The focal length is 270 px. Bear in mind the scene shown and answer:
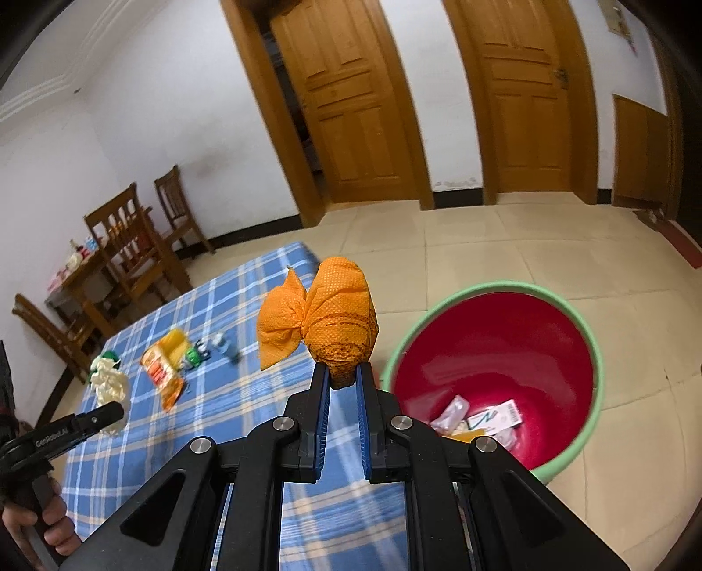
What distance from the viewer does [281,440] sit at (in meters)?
0.07

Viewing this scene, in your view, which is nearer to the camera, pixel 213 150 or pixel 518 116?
pixel 518 116

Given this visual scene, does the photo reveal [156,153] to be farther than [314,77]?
Yes

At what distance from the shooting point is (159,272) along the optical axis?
140.0cm

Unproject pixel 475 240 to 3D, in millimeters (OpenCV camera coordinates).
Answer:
(699, -325, 1312)

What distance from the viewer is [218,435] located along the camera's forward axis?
0.747 feet

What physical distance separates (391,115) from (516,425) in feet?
6.10

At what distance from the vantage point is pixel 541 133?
127.1 cm

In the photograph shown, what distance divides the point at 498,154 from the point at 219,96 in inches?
79.76

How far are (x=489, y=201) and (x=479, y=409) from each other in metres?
1.62

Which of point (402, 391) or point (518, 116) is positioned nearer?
point (402, 391)

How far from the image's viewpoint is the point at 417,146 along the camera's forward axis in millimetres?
1456

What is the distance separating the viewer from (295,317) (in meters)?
0.13

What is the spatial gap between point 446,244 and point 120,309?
7.049 ft

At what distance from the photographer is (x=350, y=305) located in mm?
123

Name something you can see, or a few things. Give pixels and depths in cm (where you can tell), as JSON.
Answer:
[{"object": "bin", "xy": [496, 352], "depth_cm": 35.3}, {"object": "orange mesh bag", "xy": [325, 308]}, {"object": "snack packet", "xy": [162, 369], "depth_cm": 28.9}]

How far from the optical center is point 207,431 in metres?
0.23

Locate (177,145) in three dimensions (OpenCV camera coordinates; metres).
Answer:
(-1.398, -1.288, 1.662)
